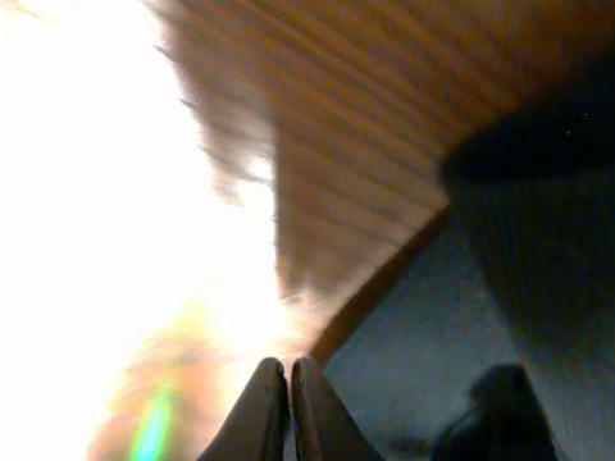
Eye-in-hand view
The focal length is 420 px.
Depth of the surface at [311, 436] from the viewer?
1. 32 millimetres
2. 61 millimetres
2
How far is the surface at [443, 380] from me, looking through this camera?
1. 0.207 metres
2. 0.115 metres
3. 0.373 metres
2
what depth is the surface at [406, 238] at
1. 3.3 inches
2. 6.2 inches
1
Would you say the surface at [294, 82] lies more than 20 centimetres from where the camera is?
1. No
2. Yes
1
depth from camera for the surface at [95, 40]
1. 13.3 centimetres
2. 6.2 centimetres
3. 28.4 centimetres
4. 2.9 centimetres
2
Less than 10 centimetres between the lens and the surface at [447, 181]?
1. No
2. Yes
2
